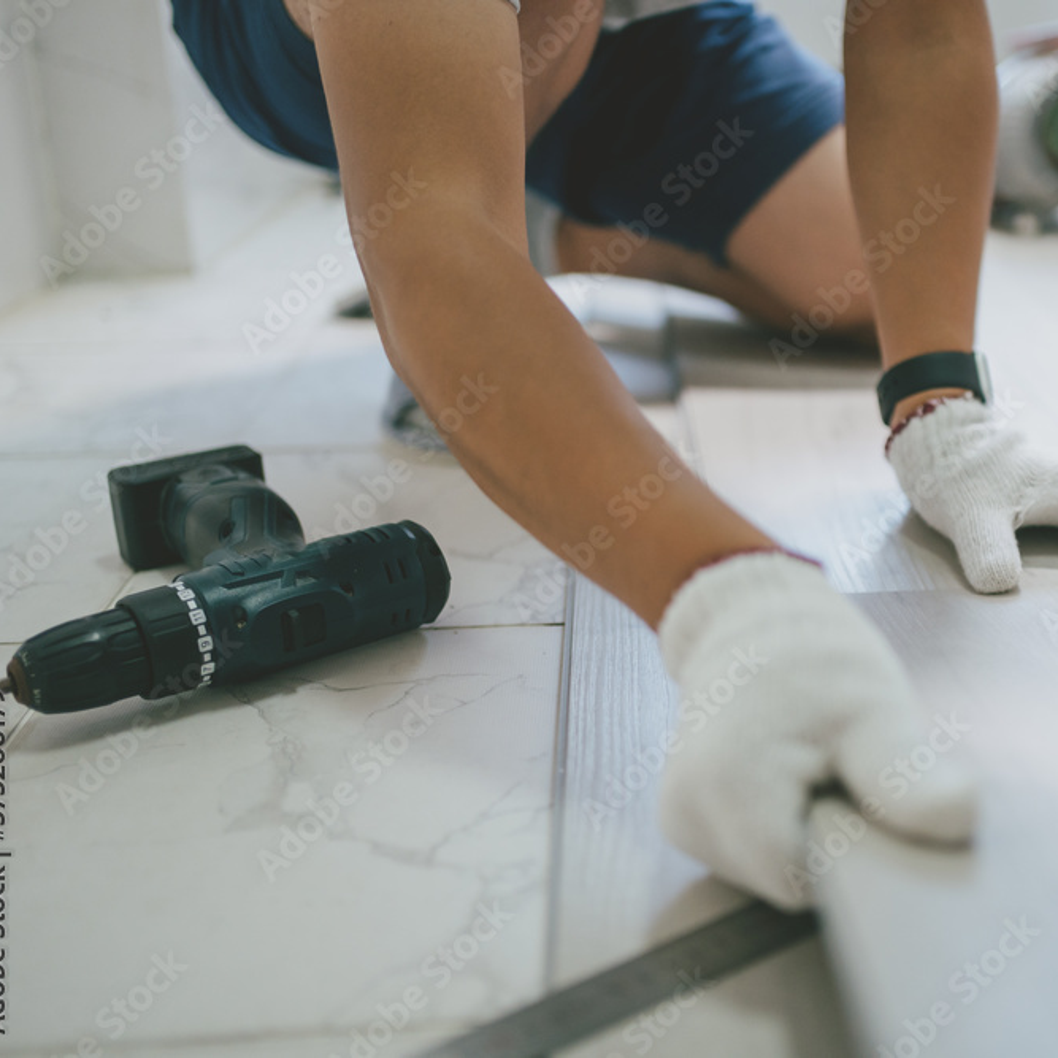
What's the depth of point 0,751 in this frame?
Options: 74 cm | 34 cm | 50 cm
74 cm
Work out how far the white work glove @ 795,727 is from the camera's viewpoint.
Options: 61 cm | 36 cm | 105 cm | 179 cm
61 cm
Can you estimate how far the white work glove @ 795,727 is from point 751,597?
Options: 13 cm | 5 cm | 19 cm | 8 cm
5 cm
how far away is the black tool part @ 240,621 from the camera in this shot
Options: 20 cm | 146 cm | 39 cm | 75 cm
75 cm
